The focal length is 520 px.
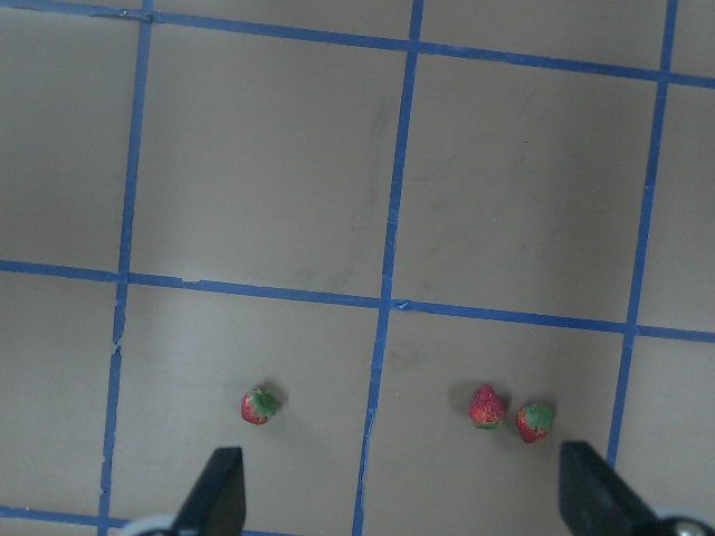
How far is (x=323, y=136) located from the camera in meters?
0.476

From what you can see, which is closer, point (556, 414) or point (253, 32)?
point (253, 32)

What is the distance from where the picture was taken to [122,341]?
48.4cm

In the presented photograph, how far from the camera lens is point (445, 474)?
504 mm

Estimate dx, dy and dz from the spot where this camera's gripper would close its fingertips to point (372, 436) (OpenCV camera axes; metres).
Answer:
(0.001, 0.102, 0.339)

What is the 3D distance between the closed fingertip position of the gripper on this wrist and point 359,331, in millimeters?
331

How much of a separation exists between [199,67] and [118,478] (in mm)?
393

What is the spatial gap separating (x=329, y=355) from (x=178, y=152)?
0.234 meters

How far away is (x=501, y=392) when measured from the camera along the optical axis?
0.500 m

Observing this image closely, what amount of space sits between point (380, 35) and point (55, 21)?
292 millimetres

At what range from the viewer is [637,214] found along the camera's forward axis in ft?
1.605

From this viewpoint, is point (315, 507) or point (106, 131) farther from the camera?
point (315, 507)

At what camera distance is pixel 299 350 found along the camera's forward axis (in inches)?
19.32

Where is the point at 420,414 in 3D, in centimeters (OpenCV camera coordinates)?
(5.9, 14.0, 49.9)

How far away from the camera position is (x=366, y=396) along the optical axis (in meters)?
0.496

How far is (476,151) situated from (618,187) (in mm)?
139

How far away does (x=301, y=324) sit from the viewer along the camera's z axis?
489 mm

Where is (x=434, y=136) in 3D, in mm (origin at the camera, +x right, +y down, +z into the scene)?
(69, -123, 479)

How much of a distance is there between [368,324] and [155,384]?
0.208 metres

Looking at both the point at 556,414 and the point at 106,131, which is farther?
the point at 556,414

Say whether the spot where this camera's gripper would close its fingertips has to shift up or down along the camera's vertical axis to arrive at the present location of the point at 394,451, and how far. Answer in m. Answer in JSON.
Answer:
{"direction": "down", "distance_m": 0.118}

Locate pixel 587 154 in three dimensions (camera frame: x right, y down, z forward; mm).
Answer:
(213, -108, 484)

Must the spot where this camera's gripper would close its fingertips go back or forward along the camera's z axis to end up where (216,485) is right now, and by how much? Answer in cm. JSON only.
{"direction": "back", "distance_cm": 3.7}

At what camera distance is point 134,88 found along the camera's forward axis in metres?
0.468

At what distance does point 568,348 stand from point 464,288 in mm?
117
